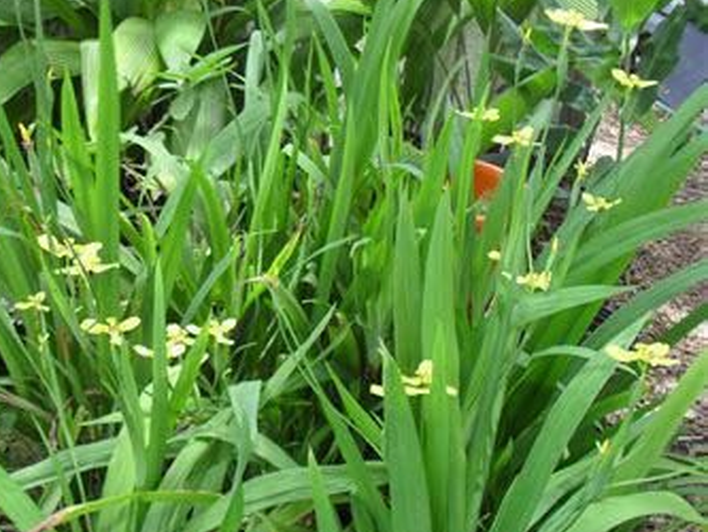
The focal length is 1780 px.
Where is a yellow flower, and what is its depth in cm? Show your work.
Location: (415, 381)
Endpoints: (368, 388), (453, 388)
Size in pixels = 453 - 368 = 85 px
Actual size ≈ 6.7 cm
Distance from the camera = focal length × actual size / size in pixels = 1780 × 6.7 / 85 = 140.3 cm
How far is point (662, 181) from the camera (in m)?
1.681
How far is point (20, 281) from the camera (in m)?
1.680
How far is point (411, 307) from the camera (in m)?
1.545
